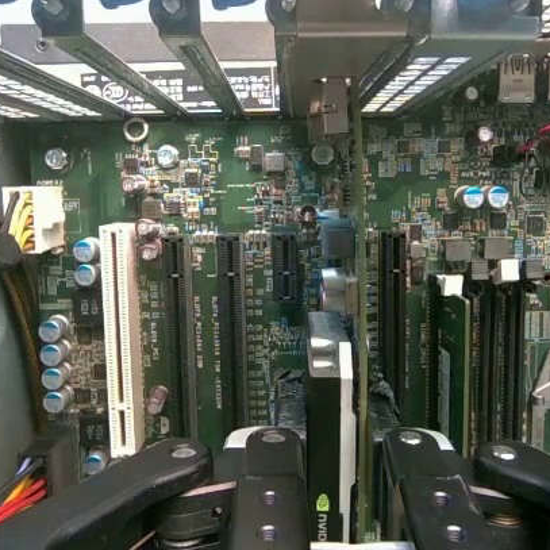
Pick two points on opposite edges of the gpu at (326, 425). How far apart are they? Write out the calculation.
Physical size ≈ 1.2 cm
Edge pixels: (307, 425), (356, 425)
Size in the image = 356 - 307 = 49 px
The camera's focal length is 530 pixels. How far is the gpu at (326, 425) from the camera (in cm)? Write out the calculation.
Distance = focal length · physical size / size in the image = 530 · 1.2 / 49 = 13.0 cm
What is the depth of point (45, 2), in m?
0.09
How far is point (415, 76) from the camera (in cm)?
12.9
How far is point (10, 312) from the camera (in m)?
0.20
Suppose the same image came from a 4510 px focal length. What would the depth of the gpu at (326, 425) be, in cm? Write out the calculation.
Distance = focal length · physical size / size in the image = 4510 · 1.2 / 49 = 110.4 cm
